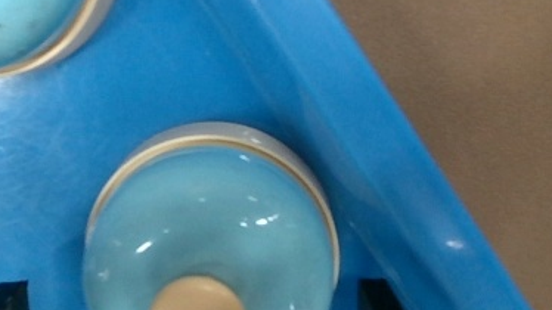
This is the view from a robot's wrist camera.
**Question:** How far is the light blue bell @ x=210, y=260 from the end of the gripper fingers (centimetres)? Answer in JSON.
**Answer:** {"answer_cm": 6.0}

